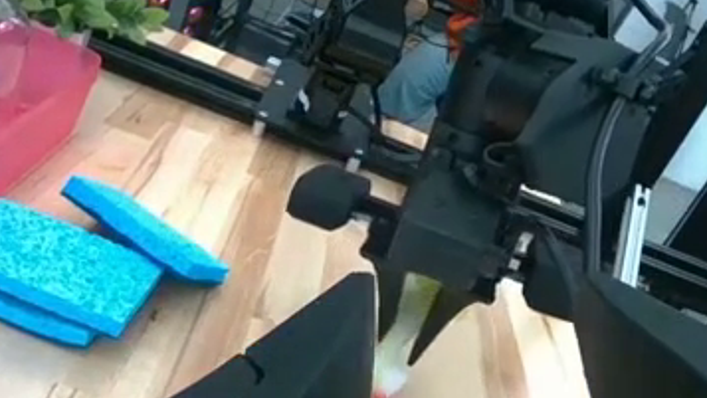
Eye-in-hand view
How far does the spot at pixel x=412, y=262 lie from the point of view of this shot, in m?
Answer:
Somewhere near 0.335 m.
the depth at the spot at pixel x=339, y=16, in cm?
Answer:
About 64.1 cm.
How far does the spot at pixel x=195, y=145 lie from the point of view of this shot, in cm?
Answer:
Somewhere near 61.8 cm.
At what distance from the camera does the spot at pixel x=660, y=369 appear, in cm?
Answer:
7.4 cm.
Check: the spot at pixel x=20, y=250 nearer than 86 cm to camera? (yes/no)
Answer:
yes
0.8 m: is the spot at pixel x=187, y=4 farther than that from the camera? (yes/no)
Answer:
yes
